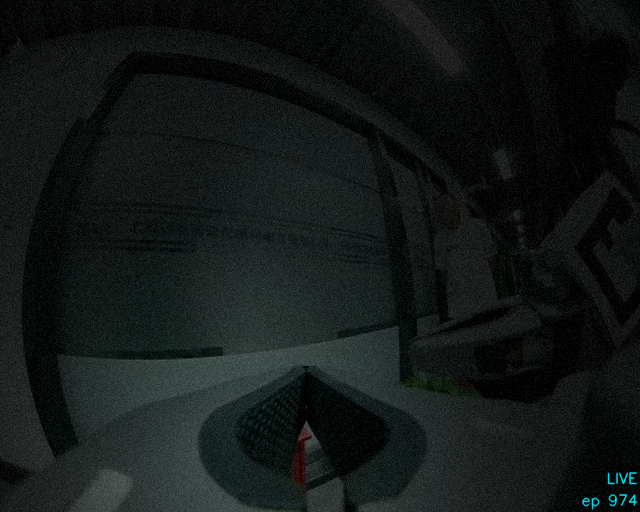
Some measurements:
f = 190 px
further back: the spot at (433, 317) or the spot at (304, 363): The spot at (433, 317).
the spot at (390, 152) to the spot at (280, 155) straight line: 137.8 cm.
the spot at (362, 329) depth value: 110.4 cm.
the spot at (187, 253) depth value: 67.8 cm.
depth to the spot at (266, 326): 79.3 cm.
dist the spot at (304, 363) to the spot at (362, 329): 43.9 cm.
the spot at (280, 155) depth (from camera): 106.3 cm.
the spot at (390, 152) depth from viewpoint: 187.4 cm.
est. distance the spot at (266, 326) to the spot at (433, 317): 160.7 cm.
